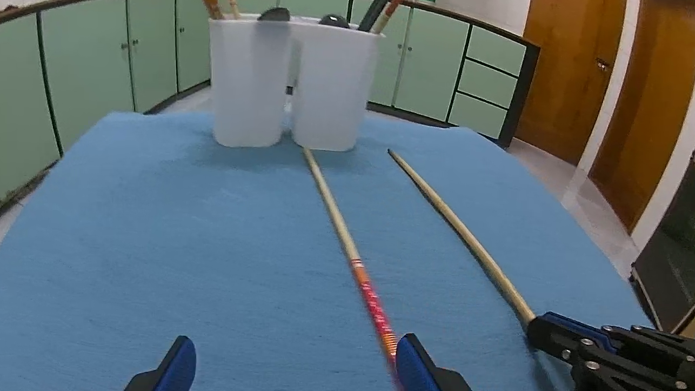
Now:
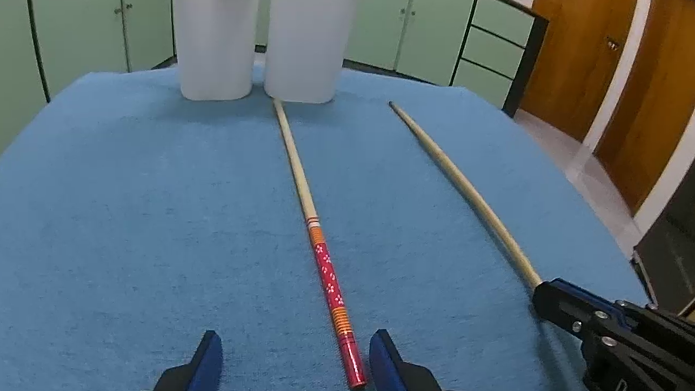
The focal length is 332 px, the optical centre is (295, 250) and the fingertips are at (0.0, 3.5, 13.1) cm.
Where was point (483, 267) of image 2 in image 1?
[485, 305]
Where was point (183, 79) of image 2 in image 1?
[217, 125]
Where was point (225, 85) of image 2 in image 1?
[258, 133]
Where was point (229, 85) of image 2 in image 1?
[262, 133]
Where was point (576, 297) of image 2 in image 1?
[565, 328]
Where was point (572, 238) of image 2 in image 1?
[568, 267]
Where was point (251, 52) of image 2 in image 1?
[282, 102]
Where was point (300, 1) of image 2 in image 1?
[329, 57]
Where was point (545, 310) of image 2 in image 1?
[538, 342]
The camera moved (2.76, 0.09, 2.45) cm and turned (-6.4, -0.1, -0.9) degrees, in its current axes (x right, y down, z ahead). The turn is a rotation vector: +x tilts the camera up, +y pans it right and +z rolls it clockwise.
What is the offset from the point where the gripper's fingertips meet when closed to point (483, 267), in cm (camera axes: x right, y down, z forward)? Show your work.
Match in image 1: (485, 305)
Lens distortion: too large to triangulate
Depth ≈ 16.6 cm
Right of the camera ≈ 10.7 cm
Down from the camera ≈ 1.0 cm
Offset = (right, down, depth) - fingertips = (10.7, 1.0, 16.6) - (0.0, 3.5, 13.1) = (10.7, -2.5, 3.5) cm
Would closing now pinch that exact spot? no
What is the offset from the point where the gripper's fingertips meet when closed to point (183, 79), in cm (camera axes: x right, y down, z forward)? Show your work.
Match in image 1: (217, 125)
Lens distortion: too large to triangulate
Depth ≈ 24.9 cm
Right of the camera ≈ -9.8 cm
Down from the camera ≈ -14.9 cm
Offset = (right, down, depth) - fingertips = (-9.8, -14.9, 24.9) - (0.0, 3.5, 13.1) = (-9.8, -18.4, 11.8) cm
Would closing now pinch that exact spot? no
